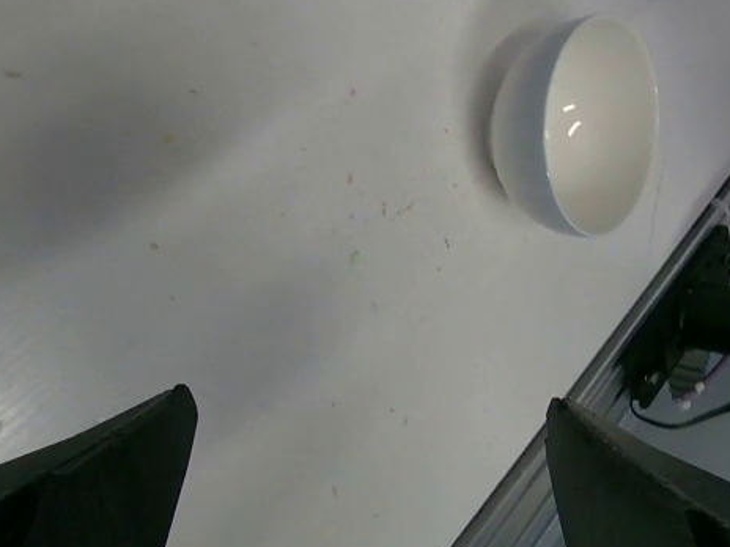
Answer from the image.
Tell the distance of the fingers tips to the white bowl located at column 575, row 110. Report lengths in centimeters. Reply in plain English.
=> I estimate 30.3 cm.
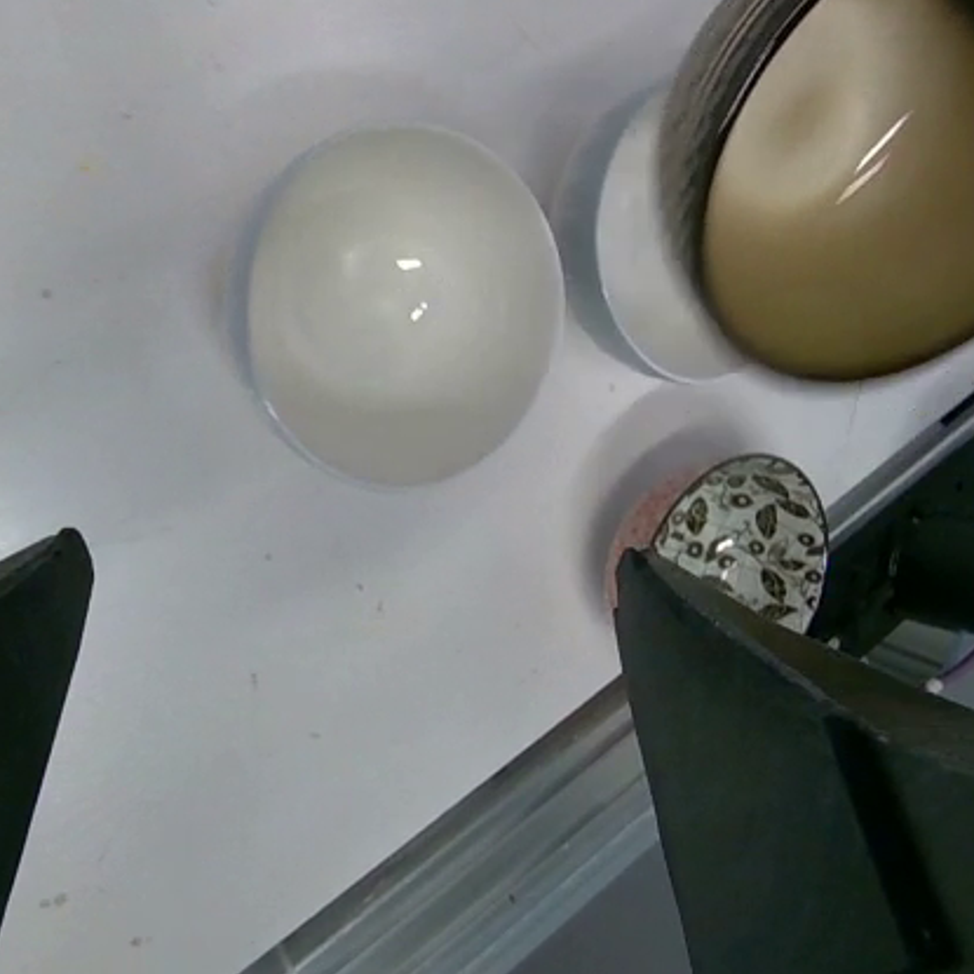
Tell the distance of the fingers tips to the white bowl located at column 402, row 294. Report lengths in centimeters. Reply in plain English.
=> I estimate 21.9 cm.
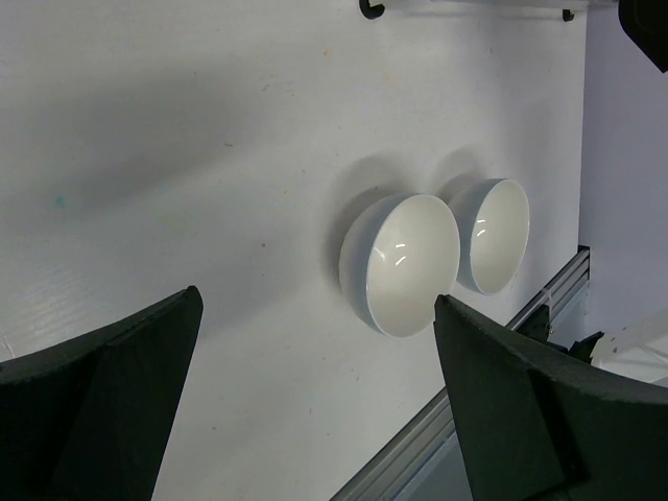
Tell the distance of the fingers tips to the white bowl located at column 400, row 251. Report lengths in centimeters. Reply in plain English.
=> I estimate 23.7 cm.
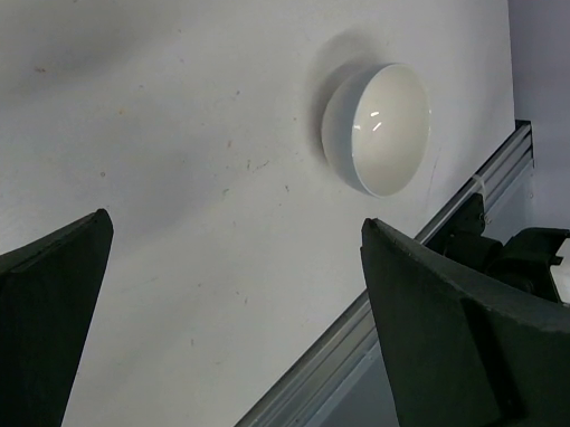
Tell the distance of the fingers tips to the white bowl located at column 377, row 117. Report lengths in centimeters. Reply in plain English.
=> I estimate 31.5 cm.
